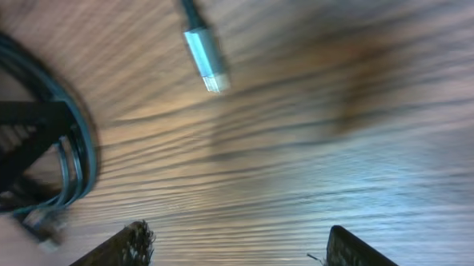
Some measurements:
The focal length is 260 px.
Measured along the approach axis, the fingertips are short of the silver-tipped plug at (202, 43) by 5.8 cm.
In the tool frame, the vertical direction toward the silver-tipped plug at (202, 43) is up.
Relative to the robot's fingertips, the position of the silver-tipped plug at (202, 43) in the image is higher.
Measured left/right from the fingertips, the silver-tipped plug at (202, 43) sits 1.9 cm left.
